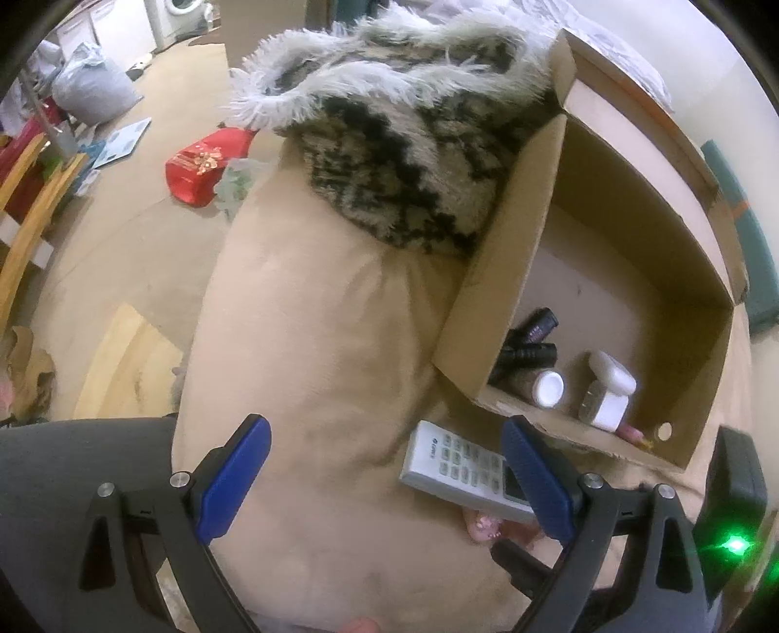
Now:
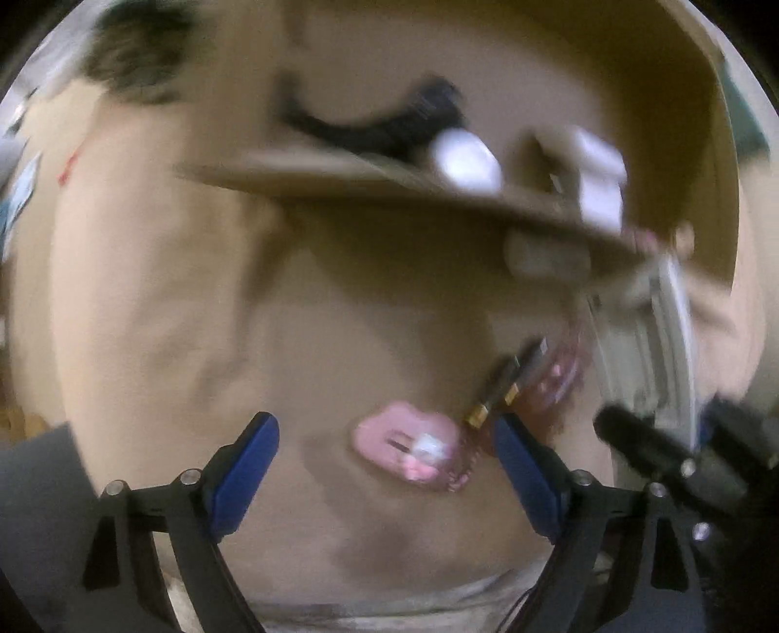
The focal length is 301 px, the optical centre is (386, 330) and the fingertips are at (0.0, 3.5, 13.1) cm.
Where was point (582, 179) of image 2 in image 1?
[605, 395]
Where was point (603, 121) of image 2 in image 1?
[635, 343]
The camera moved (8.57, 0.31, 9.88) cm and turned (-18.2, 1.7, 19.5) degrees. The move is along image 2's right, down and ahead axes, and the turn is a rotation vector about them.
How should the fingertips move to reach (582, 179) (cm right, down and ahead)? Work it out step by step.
In image 1: (605, 395)
Lens distortion: too large to triangulate
Estimated depth ≈ 12.8 cm
Right of the camera ≈ 11.1 cm
Down from the camera ≈ -8.6 cm
From the fingertips = (right, down, depth) - fingertips = (11.1, -8.6, 12.8) - (0.0, 3.5, 13.1) = (11.1, -12.1, -0.3) cm
If I closed now, would that point be between the fingertips? no
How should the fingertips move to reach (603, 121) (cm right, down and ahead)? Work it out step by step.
In image 1: (635, 343)
Lens distortion: too large to triangulate
Estimated depth ≈ 13.7 cm
Right of the camera ≈ 16.2 cm
Down from the camera ≈ -15.6 cm
From the fingertips = (right, down, depth) - fingertips = (16.2, -15.6, 13.7) - (0.0, 3.5, 13.1) = (16.2, -19.1, 0.6) cm
If I closed now, would that point be between the fingertips? no
